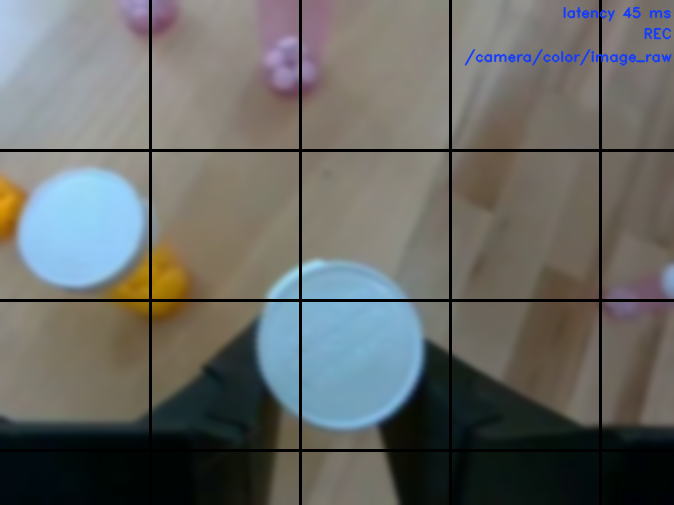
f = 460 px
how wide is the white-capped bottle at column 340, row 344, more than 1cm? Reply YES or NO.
YES
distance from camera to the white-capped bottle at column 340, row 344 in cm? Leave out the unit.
7.1
